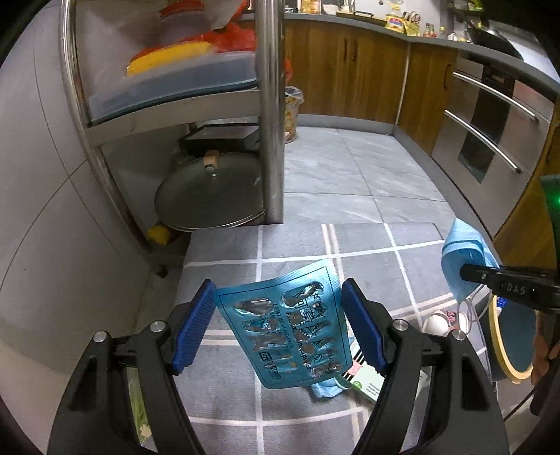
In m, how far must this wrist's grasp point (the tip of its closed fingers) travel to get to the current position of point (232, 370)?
0.180

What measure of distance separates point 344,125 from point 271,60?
130.0cm

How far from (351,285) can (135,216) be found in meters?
0.550

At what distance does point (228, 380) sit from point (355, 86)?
1504 millimetres

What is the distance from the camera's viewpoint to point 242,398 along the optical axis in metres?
0.199

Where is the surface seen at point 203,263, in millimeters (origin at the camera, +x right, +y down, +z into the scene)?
(-121, 56, 338)

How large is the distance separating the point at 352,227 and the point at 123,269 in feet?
1.829

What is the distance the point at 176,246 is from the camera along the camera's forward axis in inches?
17.55

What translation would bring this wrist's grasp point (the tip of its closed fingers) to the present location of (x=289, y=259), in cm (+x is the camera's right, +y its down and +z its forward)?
(2.0, 1.3, 21.4)

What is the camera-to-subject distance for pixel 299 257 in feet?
1.139

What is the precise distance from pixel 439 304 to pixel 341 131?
1.325 m

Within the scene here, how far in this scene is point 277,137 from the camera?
282mm

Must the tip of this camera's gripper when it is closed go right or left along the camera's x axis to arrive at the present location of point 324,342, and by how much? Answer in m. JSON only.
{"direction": "right", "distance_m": 0.028}

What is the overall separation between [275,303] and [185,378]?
21.6 centimetres

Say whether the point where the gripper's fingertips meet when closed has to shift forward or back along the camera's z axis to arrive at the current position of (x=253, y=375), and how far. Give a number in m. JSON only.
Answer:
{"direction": "forward", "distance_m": 0.091}

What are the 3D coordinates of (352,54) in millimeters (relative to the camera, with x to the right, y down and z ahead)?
(451, -1060, 917)

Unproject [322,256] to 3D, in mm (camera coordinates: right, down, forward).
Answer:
(75, 43, 349)

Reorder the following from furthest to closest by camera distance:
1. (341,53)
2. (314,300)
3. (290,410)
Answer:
(341,53), (290,410), (314,300)

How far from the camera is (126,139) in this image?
42.1 centimetres

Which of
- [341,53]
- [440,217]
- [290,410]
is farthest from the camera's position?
[341,53]

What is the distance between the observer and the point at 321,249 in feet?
1.173

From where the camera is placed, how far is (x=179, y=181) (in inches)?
20.11

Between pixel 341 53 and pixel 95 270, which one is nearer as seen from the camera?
pixel 95 270

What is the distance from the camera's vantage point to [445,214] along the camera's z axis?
30.04 inches

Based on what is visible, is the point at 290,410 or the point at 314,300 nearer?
the point at 314,300

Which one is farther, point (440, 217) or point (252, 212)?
point (440, 217)

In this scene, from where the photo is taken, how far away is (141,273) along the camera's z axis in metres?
0.529
